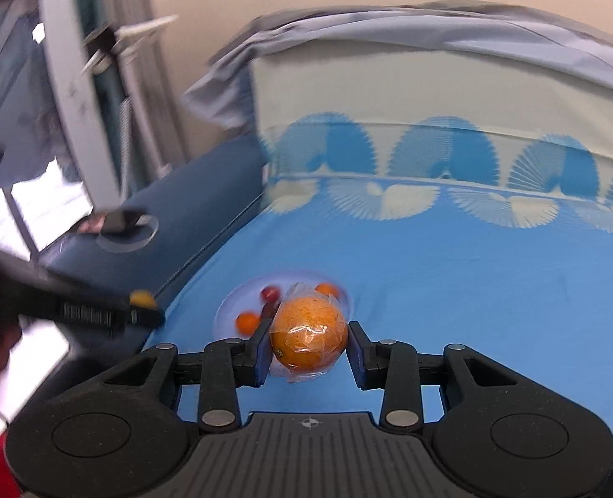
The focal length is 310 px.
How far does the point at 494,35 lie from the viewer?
481 millimetres

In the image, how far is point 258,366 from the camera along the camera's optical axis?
0.309 ft

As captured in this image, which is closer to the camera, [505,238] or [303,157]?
[505,238]

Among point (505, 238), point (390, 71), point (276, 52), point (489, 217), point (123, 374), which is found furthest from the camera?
point (276, 52)

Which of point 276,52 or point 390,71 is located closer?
point 390,71

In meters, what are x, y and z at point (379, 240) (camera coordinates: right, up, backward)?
(0.137, 0.017, -0.578)

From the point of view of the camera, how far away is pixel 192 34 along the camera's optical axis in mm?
891

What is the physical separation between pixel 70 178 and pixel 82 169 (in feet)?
3.54

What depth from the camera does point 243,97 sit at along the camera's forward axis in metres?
0.80

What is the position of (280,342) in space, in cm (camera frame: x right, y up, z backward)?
(-1.1, -3.8, -12.3)

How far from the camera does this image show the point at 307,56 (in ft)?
2.24

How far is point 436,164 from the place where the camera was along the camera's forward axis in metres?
0.68

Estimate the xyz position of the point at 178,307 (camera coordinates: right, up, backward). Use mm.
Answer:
(-212, -96, -479)

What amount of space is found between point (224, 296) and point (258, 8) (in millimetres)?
887

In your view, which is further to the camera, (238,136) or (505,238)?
(238,136)

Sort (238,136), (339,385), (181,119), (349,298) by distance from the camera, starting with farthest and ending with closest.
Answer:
(181,119), (238,136), (349,298), (339,385)

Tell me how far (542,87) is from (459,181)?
33.1cm

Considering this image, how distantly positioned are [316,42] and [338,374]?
0.74 m

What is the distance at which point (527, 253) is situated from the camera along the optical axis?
450mm

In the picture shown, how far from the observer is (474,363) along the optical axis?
0.257 feet

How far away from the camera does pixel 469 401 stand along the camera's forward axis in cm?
5.8

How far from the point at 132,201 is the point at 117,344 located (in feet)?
0.98

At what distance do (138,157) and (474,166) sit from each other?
1.01m
